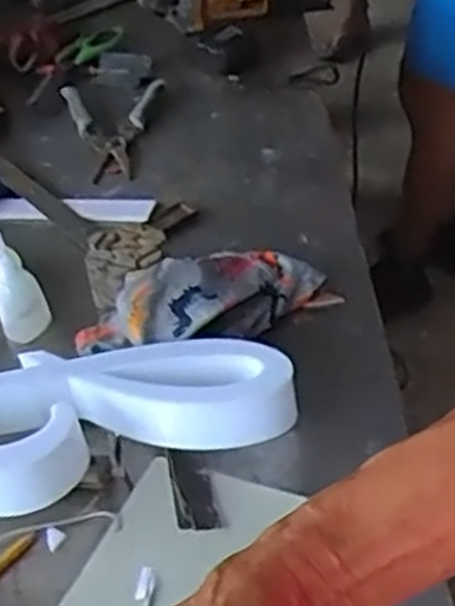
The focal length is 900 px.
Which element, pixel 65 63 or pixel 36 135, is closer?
pixel 36 135

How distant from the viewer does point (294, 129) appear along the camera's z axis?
1027 millimetres

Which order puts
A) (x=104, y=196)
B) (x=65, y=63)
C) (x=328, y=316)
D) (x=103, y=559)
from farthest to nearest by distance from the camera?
(x=65, y=63) > (x=104, y=196) > (x=328, y=316) > (x=103, y=559)

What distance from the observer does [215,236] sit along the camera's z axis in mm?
882

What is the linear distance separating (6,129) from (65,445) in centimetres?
54.5

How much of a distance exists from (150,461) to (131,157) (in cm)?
43.3

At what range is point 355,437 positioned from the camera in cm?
67.7

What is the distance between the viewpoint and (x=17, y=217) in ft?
3.085

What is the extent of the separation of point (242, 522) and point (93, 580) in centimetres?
10.7

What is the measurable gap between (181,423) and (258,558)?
290 millimetres

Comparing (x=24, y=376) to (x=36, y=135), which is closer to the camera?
(x=24, y=376)

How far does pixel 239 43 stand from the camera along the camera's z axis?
1169 mm

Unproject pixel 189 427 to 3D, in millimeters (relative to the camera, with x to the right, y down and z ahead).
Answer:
(-27, 90, 648)

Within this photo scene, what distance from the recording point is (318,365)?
2.450 feet

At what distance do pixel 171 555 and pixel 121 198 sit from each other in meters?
0.441

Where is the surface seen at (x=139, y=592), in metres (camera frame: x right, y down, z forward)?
(-0.057, 0.190, 0.589)

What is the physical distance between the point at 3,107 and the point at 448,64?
2.419 ft

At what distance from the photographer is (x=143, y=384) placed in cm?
65.8

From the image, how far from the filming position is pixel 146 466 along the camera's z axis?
2.188 feet

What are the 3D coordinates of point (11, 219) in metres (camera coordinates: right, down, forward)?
(-0.218, -0.084, 0.938)

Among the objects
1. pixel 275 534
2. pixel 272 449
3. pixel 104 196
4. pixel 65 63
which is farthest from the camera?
pixel 65 63

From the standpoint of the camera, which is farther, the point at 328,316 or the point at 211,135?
the point at 211,135

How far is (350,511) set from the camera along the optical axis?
1.253ft
